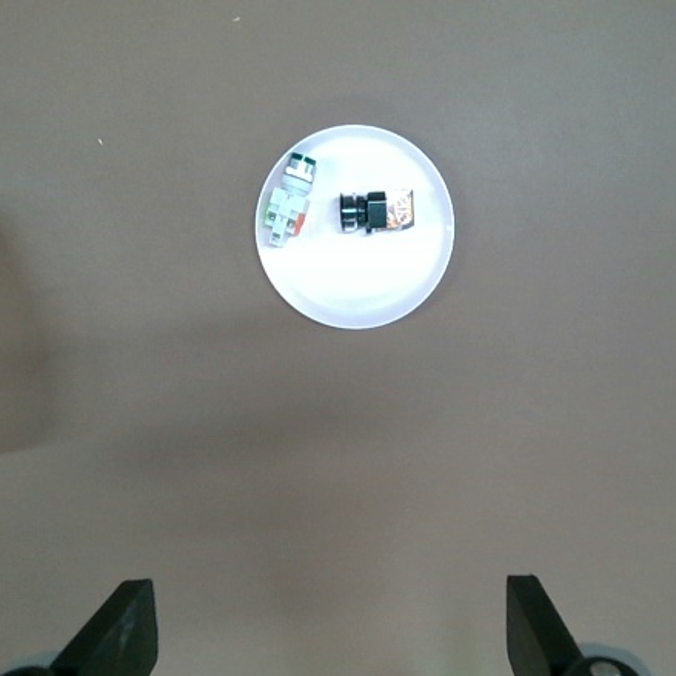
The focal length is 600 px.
Measure how far the pink plate near [361, 285] is from the gripper's fingertips.
Around 0.441 meters
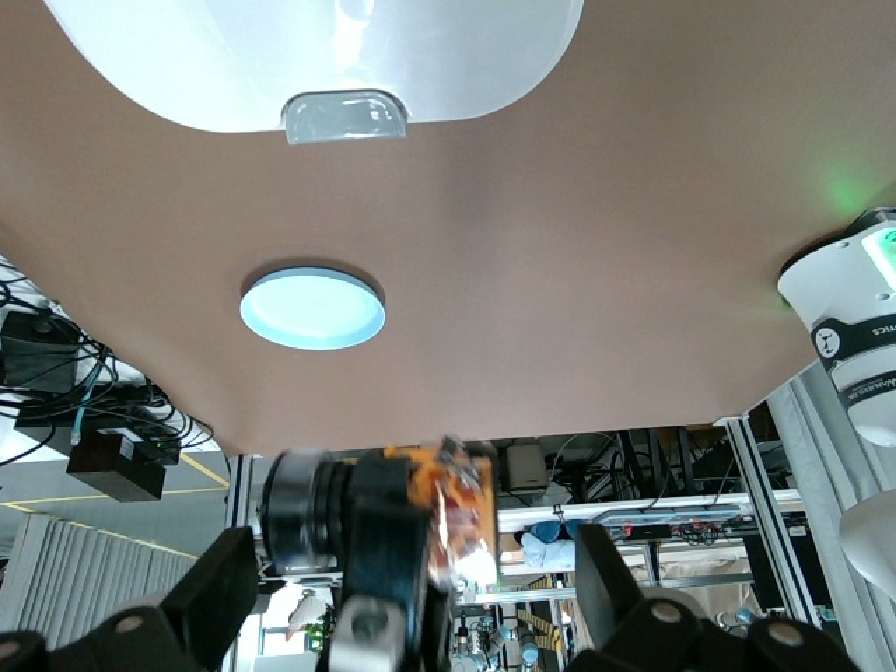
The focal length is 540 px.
Measure how far the blurred switch near [445, 504] is from the gripper's fingertips.
Around 0.105 meters
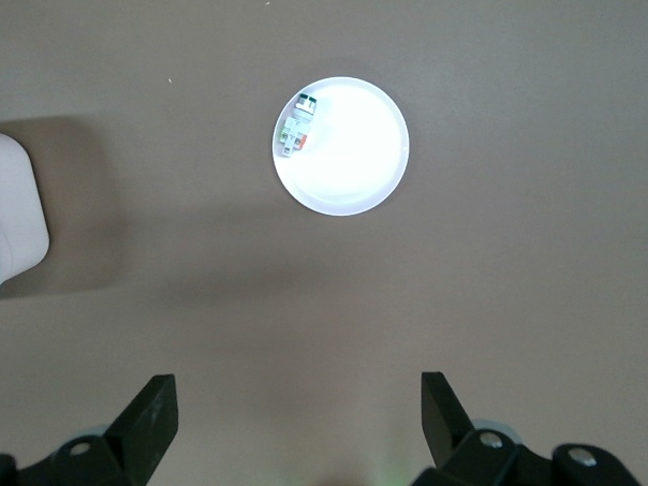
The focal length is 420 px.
Measure how far the pink plate near [356, 164] is from the gripper's fingertips.
Around 0.447 meters
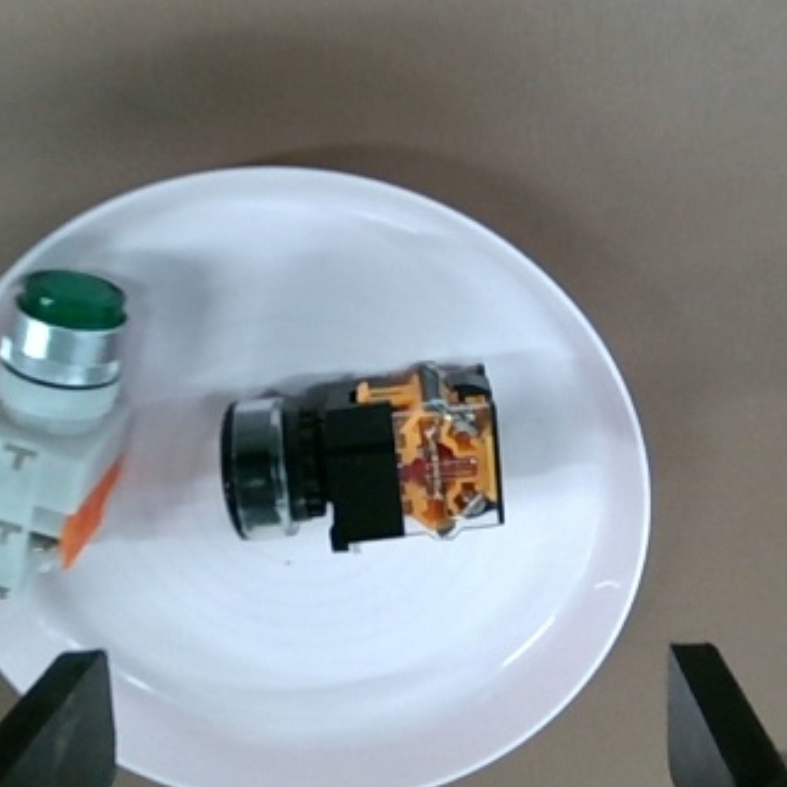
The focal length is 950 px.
Measure how far the switch near [369, 459] is from the gripper's fingertips.
Around 0.071 meters
